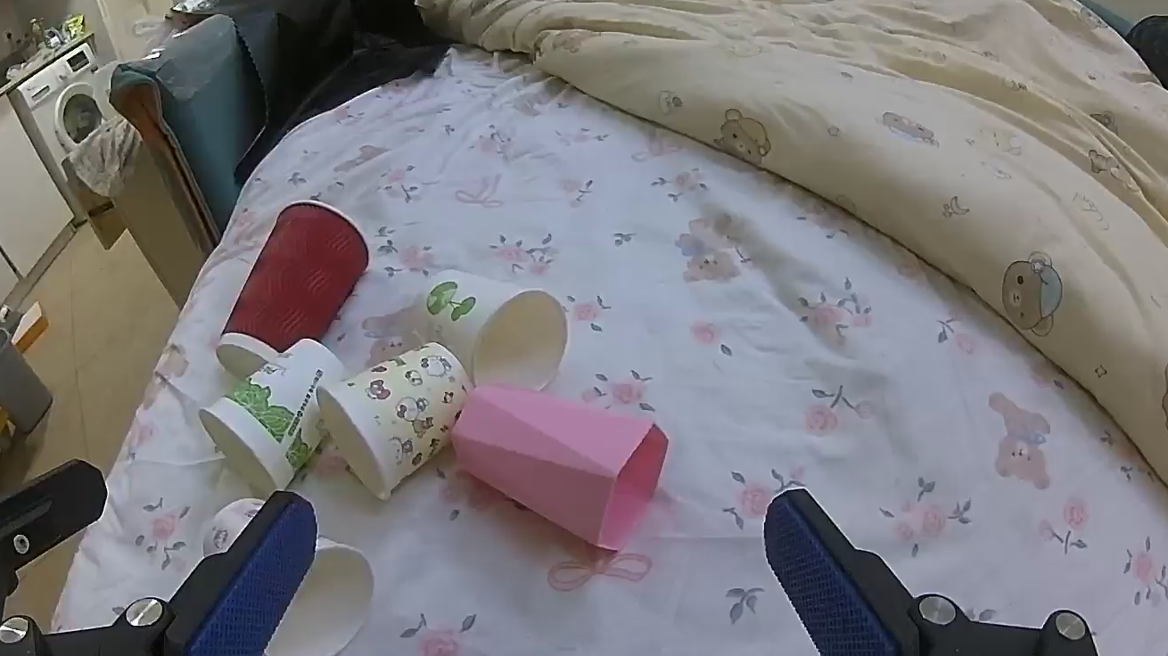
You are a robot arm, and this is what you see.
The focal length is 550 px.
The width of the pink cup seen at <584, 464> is 5.7 centimetres.
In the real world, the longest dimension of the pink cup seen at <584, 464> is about 10.8 centimetres.
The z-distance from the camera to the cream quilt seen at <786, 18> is 62.2 centimetres.
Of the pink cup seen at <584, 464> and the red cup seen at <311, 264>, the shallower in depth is the pink cup.
